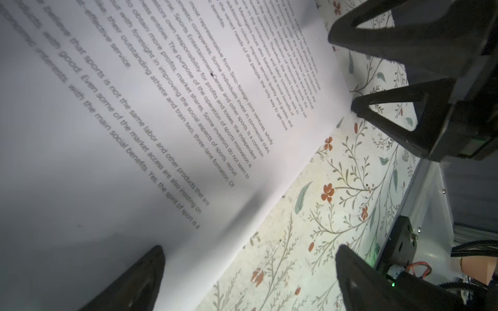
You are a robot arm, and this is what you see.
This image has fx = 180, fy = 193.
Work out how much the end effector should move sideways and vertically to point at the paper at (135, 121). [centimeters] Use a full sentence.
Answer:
Depth aside, aligning with the paper at (135, 121) needs a move of 5.8 cm to the left and 6.2 cm up.
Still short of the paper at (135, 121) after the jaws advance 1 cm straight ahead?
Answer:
yep
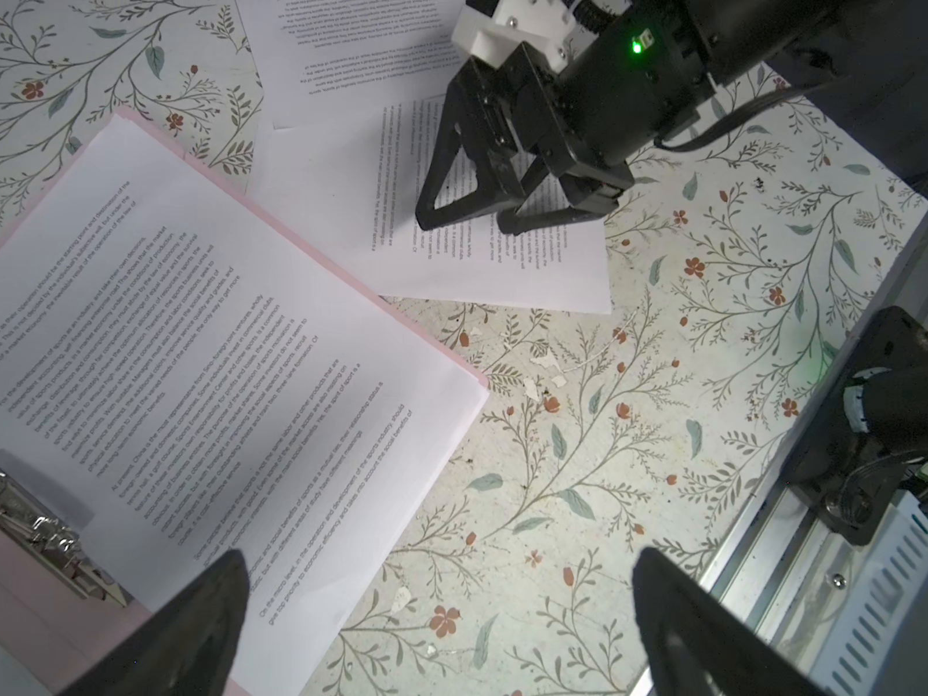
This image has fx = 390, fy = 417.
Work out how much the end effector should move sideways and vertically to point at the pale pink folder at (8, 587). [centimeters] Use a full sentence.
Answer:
Depth aside, aligning with the pale pink folder at (8, 587) needs a move of 24.1 cm to the left and 12.3 cm down.
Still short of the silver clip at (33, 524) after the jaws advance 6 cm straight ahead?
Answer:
yep
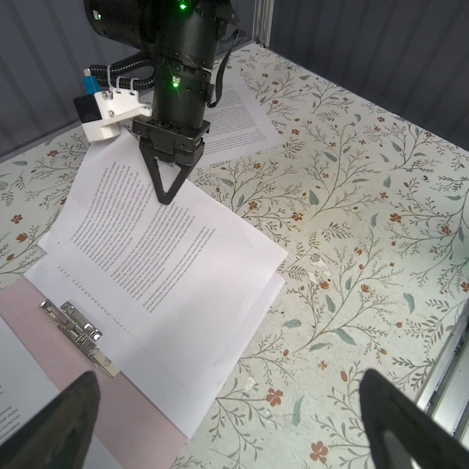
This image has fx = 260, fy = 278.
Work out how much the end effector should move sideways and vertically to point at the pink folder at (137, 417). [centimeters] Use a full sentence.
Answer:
Depth aside, aligning with the pink folder at (137, 417) needs a move of 9.8 cm to the left and 21.0 cm down.
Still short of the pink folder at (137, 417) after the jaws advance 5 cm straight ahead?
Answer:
yep
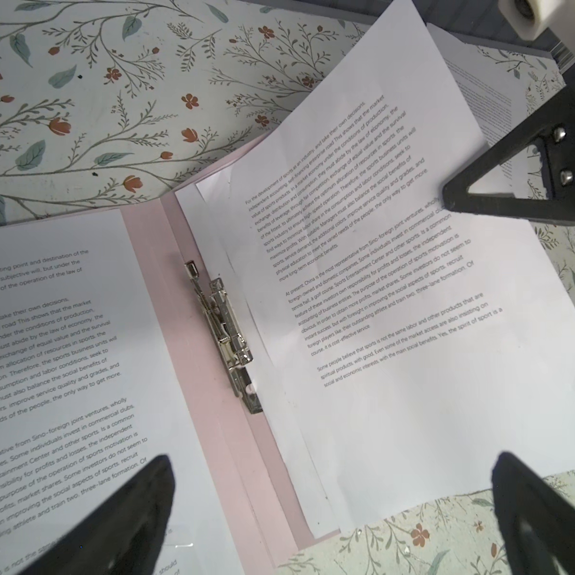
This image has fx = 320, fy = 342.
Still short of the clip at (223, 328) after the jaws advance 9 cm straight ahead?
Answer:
yep
